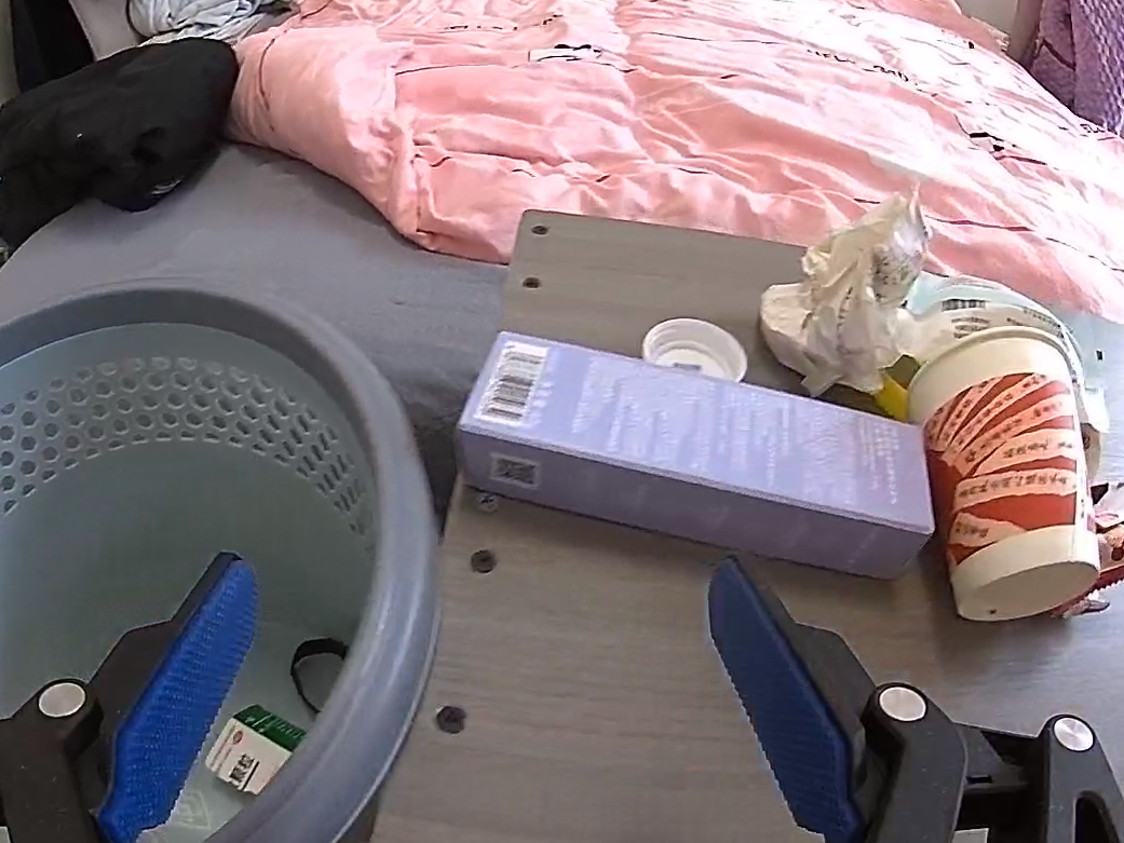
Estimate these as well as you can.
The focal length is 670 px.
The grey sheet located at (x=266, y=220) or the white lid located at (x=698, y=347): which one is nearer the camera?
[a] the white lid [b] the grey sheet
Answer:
a
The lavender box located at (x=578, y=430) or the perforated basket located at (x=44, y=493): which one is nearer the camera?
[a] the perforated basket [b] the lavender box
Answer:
b
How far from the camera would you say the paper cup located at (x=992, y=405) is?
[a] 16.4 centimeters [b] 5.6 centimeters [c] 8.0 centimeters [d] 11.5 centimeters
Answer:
a
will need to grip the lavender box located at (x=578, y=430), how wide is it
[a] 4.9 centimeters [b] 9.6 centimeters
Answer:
a
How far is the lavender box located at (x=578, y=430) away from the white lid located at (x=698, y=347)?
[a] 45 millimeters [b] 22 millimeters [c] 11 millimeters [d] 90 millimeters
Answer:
d
